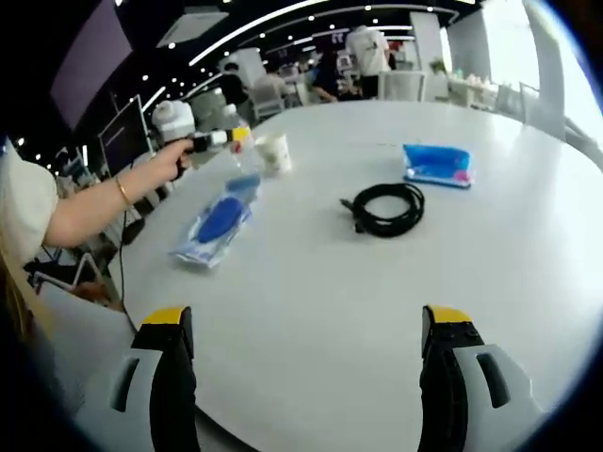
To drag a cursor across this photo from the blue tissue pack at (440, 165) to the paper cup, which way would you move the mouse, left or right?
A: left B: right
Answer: A
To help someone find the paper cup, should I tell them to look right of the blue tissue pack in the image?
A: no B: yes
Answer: A
